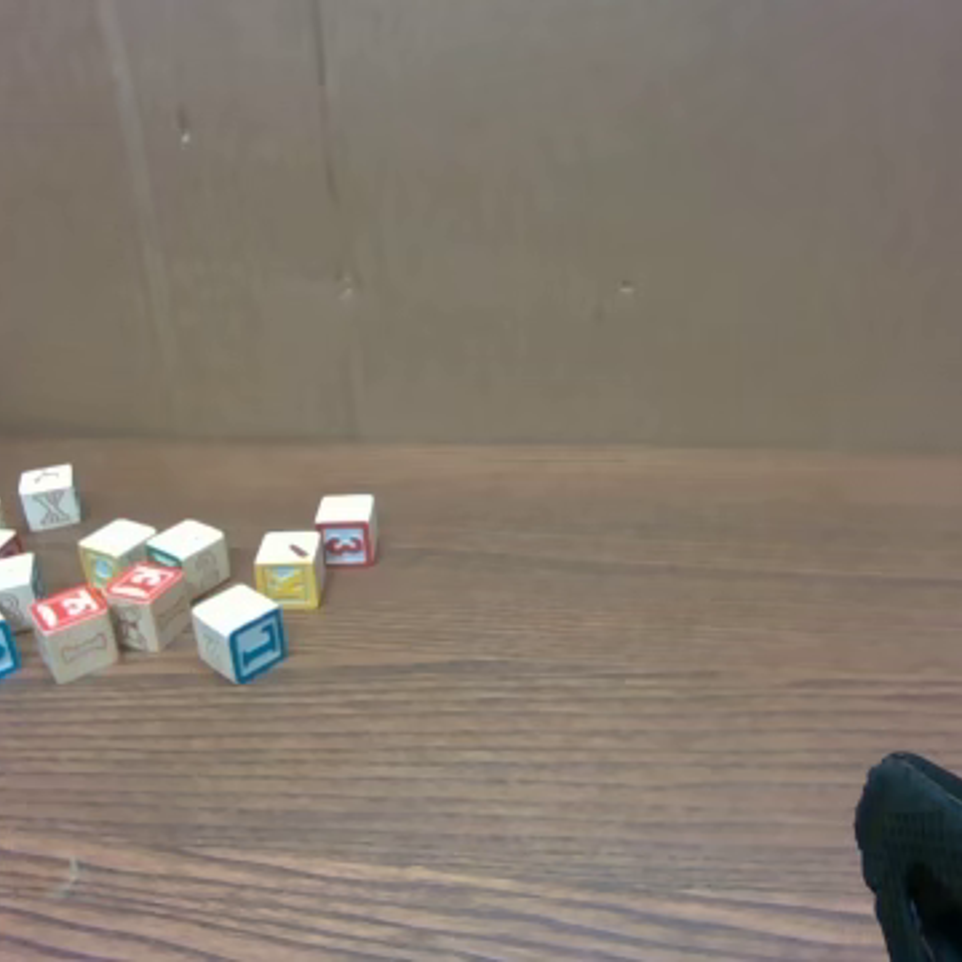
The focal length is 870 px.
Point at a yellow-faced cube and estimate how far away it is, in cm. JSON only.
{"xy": [289, 549], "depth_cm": 45.0}
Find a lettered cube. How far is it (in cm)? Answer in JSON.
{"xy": [70, 615], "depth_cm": 40.4}
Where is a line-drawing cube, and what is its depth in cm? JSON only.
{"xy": [46, 482], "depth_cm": 54.1}
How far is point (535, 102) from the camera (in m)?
0.535
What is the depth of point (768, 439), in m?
0.606
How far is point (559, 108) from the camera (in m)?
0.534
